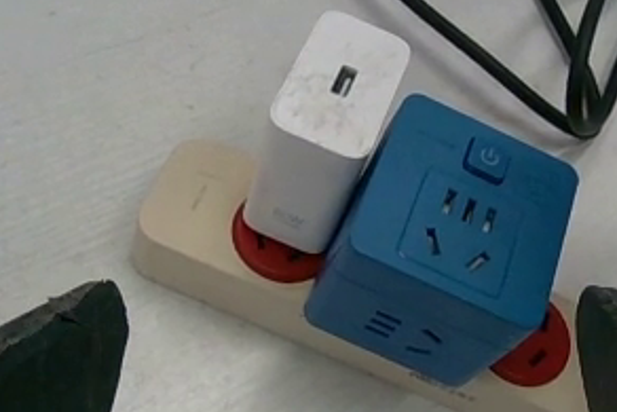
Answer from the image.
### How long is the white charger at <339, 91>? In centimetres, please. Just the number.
7.5

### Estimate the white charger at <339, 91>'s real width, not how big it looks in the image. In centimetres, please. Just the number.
3.1

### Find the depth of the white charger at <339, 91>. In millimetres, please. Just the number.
248

